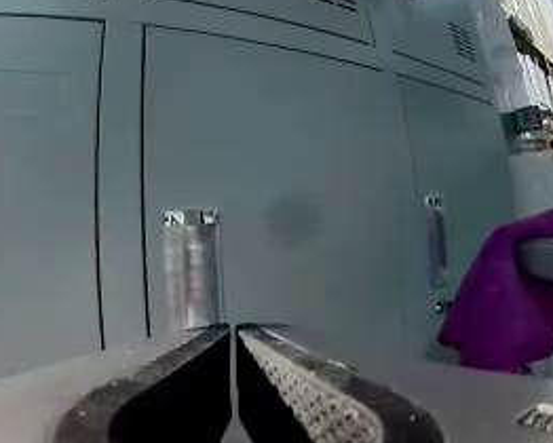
- Along the viewing direction, how far away is point (340, 91)? Round it.
- approximately 30 centimetres
- Distance from point (20, 273) to point (144, 205)? Round it.
- approximately 9 centimetres
- Check the photo: how much farther is point (288, 108) than point (20, 273)? Round it.
- approximately 10 centimetres
- i need the depth for point (144, 205)
Round it.
- approximately 21 centimetres
- What is the true 3D distance from point (288, 108) to point (180, 184)? Round it.
- approximately 12 centimetres
- Given point (180, 184) and point (442, 315), return the one closer to the camera.
- point (180, 184)
- Find the distance between point (140, 169) and point (340, 91). Round it.
- approximately 21 centimetres
